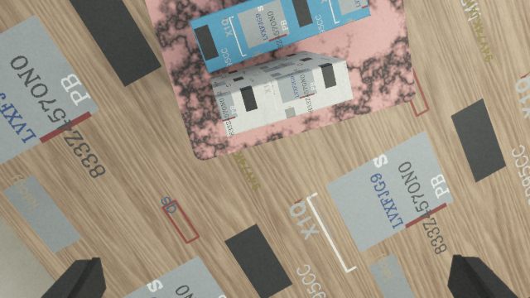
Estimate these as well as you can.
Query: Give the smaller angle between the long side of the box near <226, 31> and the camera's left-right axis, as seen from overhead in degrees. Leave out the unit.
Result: 19
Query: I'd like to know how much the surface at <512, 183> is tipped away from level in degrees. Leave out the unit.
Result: 0
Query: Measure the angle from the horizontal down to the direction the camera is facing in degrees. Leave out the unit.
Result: 72
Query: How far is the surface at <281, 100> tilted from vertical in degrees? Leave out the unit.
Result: 90
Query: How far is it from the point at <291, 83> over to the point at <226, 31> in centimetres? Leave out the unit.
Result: 8.7
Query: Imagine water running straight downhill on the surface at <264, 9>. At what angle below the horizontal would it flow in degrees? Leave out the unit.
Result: 0
